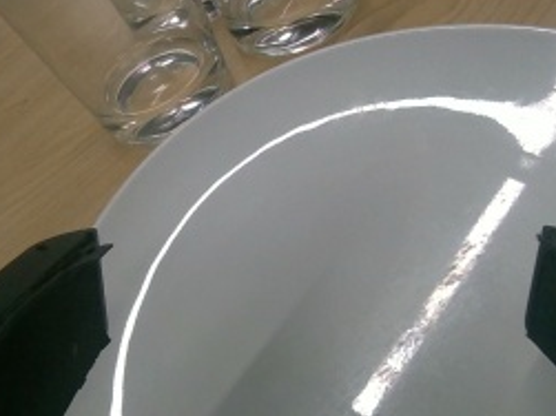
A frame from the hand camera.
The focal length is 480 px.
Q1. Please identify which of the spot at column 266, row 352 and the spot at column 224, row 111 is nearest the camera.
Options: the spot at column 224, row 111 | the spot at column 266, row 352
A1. the spot at column 266, row 352

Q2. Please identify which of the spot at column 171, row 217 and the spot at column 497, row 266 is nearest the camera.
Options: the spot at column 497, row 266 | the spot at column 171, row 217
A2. the spot at column 497, row 266

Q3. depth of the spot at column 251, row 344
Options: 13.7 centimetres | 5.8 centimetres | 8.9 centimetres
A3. 13.7 centimetres

